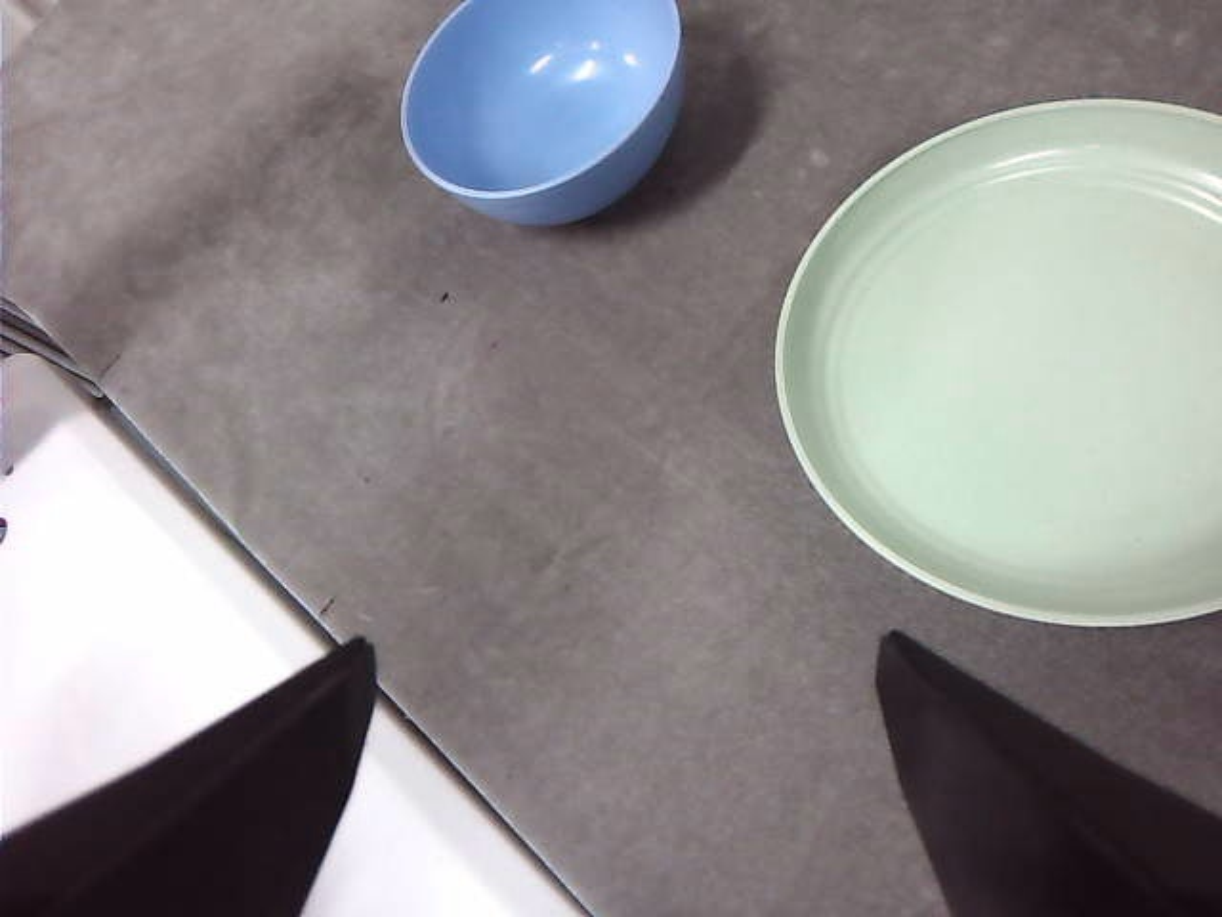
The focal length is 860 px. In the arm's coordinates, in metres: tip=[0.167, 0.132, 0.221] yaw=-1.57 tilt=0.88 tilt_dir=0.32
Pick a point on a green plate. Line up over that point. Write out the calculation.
Green plate: pixel (999, 342)
Going straight down, the gripper lands at: (832, 788)
Gap right in the image ≈ 0.078 m
Gap up in the image ≈ 0.156 m
Image right, in the arm's axes = (cos(yaw), sin(yaw)) = (cos(-1.57), sin(-1.57)) = (0.001, -1.000)
Image up, in the arm's axes = (-sin(yaw), cos(yaw)) = (1.000, 0.001)
Move = gap right · image right + gap up · image up = 0.078 · (0.001, -1.000) + 0.156 · (1.000, 0.001) = (0.156, -0.078) m
Target = tip + move = (0.167, 0.132) + (0.156, -0.078) = (0.323, 0.054) m
Length of the move = √(0.156² + (-0.078)²) = 0.174 m
Already lined up (within 0.02 m)? 0.174 ≥ 0.02, so no
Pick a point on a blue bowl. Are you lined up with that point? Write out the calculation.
Blue bowl: pixel (541, 104)
Going straight down, the gripper lands at: (832, 788)
Gap right in the image ≈ -0.116 m
Gap up in the image ≈ 0.333 m
Image right, in the arm's axes = (cos(yaw), sin(yaw)) = (cos(-1.57), sin(-1.57)) = (0.001, -1.000)
Image up, in the arm's axes = (-sin(yaw), cos(yaw)) = (1.000, 0.001)
Move = gap right · image right + gap up · image up = -0.116 · (0.001, -1.000) + 0.333 · (1.000, 0.001) = (0.333, 0.116) m
Target = tip + move = (0.167, 0.132) + (0.333, 0.116) = (0.500, 0.248) m
Length of the move = √(0.333² + 0.116²) = 0.353 m
Lined up (within 0.02 m)? 0.353 ≥ 0.02, so no
